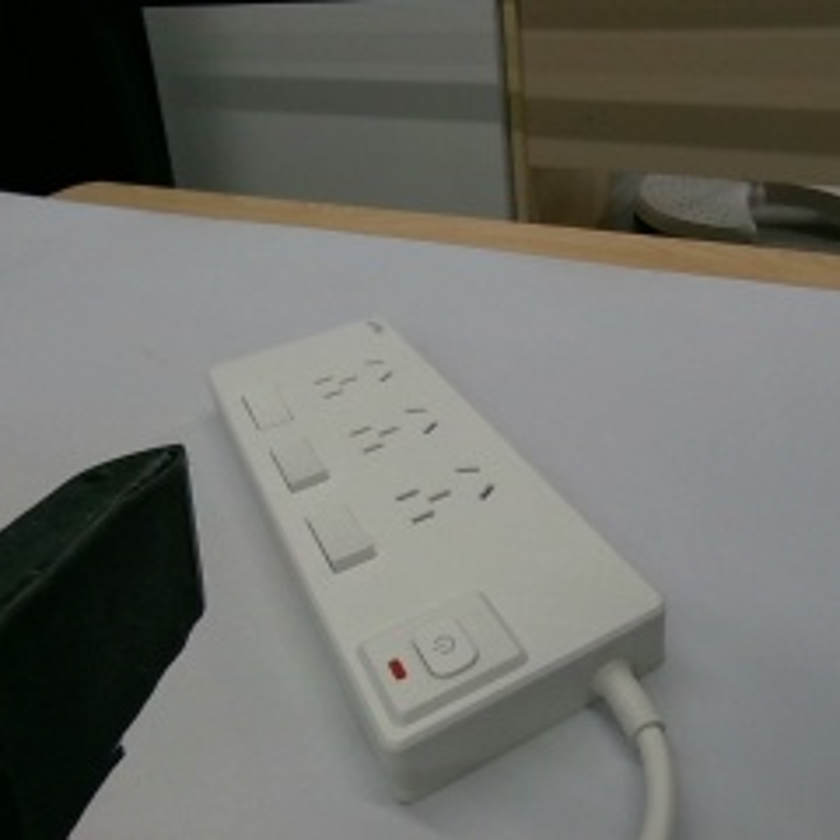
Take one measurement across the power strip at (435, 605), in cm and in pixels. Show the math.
Real size ≈ 8.5 cm
Opposite edges: (333, 652), (595, 534)
Size in the image = √((595 - 333)² + (652 - 534)²) = 287 px
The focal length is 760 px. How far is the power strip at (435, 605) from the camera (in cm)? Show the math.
Depth = focal length × real size / size in the image = 760 × 8.5 / 287 = 22.5 cm
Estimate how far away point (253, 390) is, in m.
0.32
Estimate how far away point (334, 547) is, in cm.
23.5
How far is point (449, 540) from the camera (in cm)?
23.7
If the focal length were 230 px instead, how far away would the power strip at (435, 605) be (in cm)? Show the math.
Depth = focal length × real size / size in the image = 230 × 8.5 / 287 = 6.8 cm
